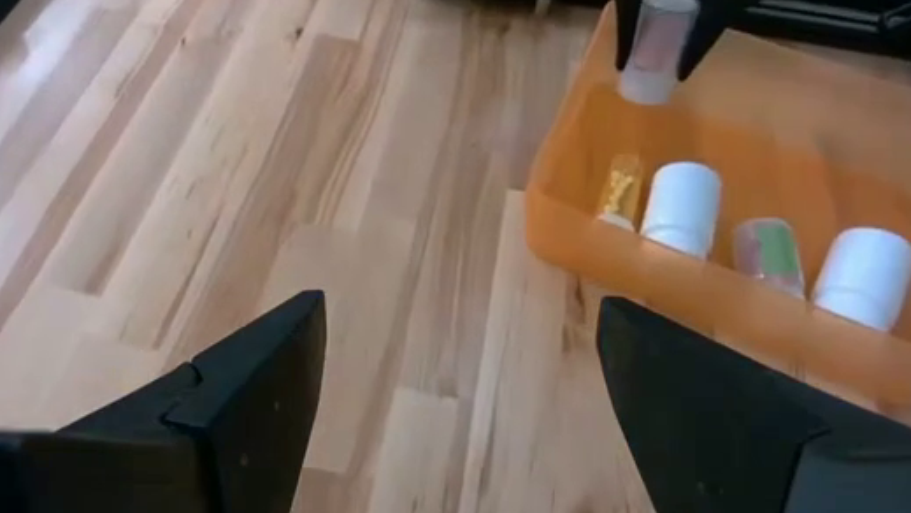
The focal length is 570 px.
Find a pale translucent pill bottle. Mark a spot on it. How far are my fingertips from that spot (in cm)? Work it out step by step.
Where the fingertips would meet: pixel (470, 325), depth ≈ 11.0 cm
Pale translucent pill bottle: pixel (660, 48), depth ≈ 33.2 cm
Forward = object depth - fingertip depth = 33.2 - 11.0 = 22.2 cm
Right of the fingertips ≈ 13.2 cm
Down from the fingertips ≈ -12.3 cm
Distance = sqrt(forward^2 + right^2 + down^2) = sqrt(22.2^2 + 13.2^2 + (-12.3)^2) = 28.6 cm
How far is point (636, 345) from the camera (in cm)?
9.0
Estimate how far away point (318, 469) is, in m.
0.29
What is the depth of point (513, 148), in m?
0.40
